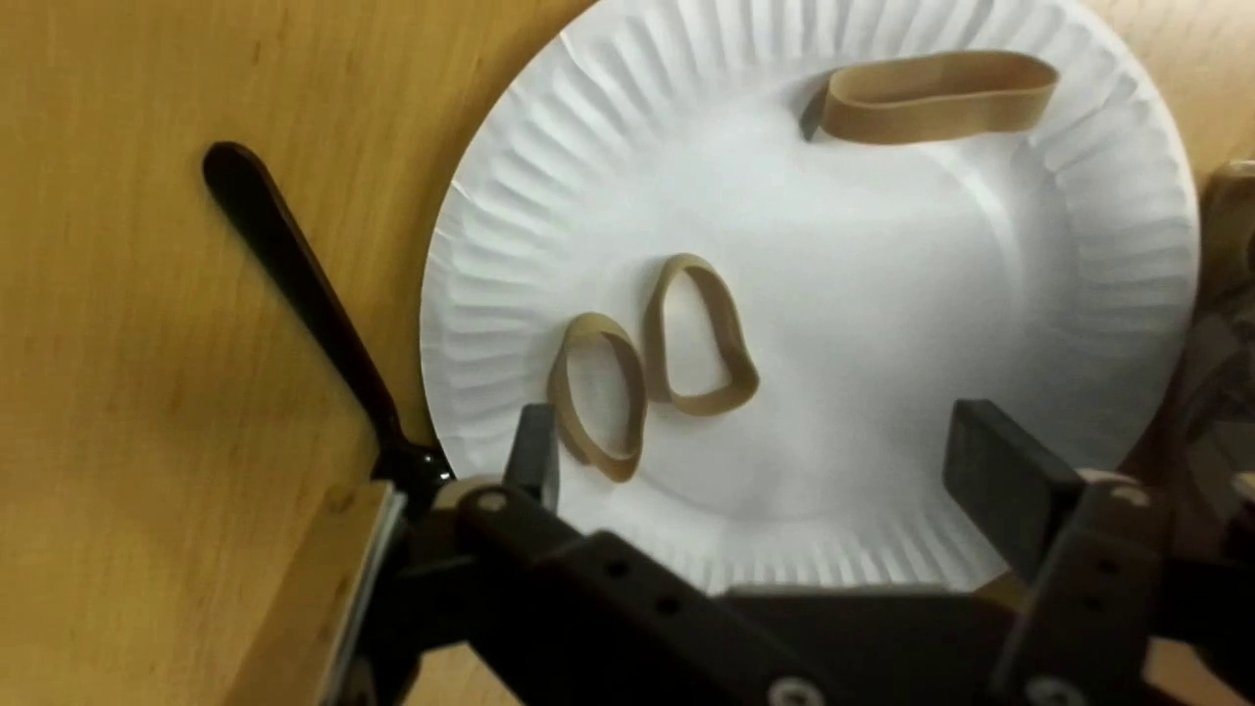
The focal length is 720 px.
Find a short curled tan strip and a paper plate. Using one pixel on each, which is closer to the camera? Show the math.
Short curled tan strip: at (961, 94), depth ≈ 19.5 cm
Paper plate: at (965, 268), depth ≈ 21.9 cm
Compare the depths: 19.5 < 21.9
Closer: short curled tan strip
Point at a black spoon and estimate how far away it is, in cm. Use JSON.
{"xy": [412, 464], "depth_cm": 23.2}
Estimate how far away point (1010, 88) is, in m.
0.192
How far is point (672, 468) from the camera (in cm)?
24.5
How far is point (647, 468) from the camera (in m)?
0.244
